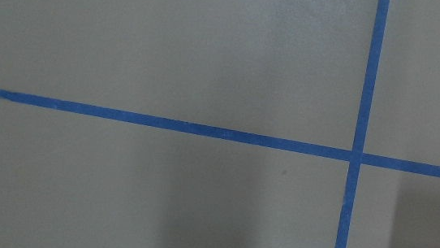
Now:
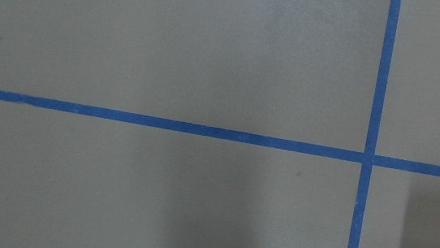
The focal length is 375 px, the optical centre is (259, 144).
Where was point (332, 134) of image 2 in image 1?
[319, 131]
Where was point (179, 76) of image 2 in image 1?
[162, 71]
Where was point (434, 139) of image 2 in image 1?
[424, 137]
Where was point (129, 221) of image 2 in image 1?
[109, 221]
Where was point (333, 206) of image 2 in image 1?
[319, 206]
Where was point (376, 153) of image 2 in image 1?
[364, 151]
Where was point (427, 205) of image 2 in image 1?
[417, 205]
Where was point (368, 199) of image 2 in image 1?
[356, 199]
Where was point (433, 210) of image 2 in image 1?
[423, 210]
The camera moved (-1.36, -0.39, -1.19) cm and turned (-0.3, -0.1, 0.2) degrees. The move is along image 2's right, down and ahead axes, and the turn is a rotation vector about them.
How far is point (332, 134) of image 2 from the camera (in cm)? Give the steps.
In image 1: (319, 131)
Lens distortion: small
With the camera's turn undone = (319, 131) rotated by (0.3, 0.1, -0.2) degrees = (320, 129)
Disparity in x = 320 − 332 = -12 px
Pixels from centre = 320 − 259 = 61 px
Depth = (focal length × move right − pixels from centre × move ahead) ÷ disparity = (375 × (-1.36) − 61 × (-1.19)) ÷ (-12) = (-510 − (-72.59)) ÷ (-12) = -437.41 ÷ (-12) = 36.5 cm
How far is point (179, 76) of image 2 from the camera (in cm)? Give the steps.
In image 1: (162, 71)
Lens distortion: small
With the camera's turn undone = (162, 71) rotated by (0.3, 0.1, -0.2) degrees = (162, 69)
Disparity in x = 162 − 179 = -17 px
Pixels from centre = 162 − 259 = -97 px
Depth = (focal length × move right − pixels from centre × move ahead) ÷ disparity = (375 × (-1.36) − (-97) × (-1.19)) ÷ (-17) = (-510 − 115.43) ÷ (-17) = -625.43 ÷ (-17) = 36.8 cm
